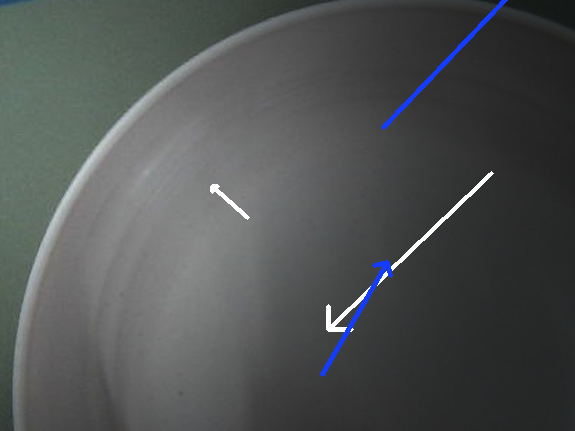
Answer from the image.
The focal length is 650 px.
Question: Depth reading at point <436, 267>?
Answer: 0.186 m

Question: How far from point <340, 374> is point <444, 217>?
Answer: 0.054 m

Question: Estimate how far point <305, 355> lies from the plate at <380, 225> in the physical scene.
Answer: 0.043 m

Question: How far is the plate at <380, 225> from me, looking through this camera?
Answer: 0.187 m

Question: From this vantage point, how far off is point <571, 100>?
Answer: 0.178 m

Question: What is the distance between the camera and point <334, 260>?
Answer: 0.187 m

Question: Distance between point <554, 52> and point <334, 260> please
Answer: 0.081 m

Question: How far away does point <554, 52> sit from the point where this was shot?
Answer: 0.172 m

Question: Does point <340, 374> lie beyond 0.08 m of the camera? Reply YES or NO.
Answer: YES

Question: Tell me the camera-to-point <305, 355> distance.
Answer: 0.185 m

